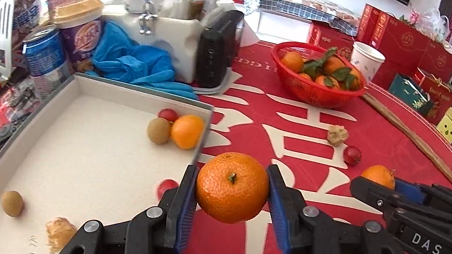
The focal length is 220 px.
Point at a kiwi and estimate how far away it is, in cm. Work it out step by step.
Position in the image: (159, 131)
Edges: (146, 129), (170, 133)
Size in the image = √((170 - 146)² + (133 - 129)²) = 24 px
Actual size ≈ 2.5 cm
Distance from the camera = focal length × actual size / size in the image = 220 × 2.5 / 24 = 22.9 cm
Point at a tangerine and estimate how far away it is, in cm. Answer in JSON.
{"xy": [232, 187], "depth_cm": 9.3}
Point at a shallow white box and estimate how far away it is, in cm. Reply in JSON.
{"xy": [72, 158], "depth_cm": 18.6}
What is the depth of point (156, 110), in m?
0.25
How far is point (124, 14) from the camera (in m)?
0.26
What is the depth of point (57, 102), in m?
0.21
